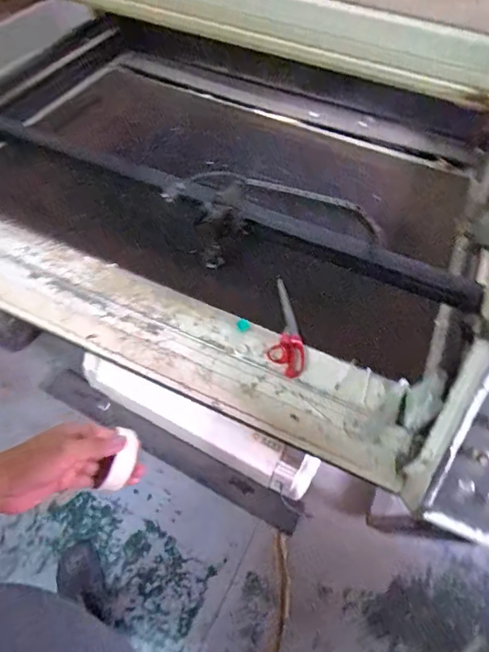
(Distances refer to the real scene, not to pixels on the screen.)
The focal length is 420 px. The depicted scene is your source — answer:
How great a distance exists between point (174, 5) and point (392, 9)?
491mm

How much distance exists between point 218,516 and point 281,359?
92.6 cm

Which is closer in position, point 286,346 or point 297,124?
point 286,346

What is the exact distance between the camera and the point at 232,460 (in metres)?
1.480

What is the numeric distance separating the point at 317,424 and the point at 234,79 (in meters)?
1.078

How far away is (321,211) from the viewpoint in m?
0.841

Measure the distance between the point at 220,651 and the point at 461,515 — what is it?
42.67 inches

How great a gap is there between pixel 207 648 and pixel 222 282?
1.135 m

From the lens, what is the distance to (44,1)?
3.623 ft

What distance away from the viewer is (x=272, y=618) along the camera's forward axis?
1316 mm

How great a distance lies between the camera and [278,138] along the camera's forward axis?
140.3 centimetres

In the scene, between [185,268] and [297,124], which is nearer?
[185,268]

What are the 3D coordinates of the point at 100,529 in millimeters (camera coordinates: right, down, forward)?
(-502, 709, 1466)

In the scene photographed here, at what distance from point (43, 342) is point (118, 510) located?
740 mm

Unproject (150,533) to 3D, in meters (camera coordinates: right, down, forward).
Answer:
(-0.327, 0.720, 1.465)

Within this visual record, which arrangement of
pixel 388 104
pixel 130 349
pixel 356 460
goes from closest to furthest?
pixel 356 460
pixel 130 349
pixel 388 104

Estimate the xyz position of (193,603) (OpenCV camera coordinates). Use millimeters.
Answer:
(-164, 889, 1350)

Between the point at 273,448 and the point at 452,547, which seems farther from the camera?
the point at 452,547

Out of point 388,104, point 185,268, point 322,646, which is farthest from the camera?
point 322,646

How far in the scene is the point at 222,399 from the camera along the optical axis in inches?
30.51

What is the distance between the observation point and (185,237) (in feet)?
2.932

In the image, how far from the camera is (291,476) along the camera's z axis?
4.343 feet

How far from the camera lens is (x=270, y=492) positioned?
1481 mm
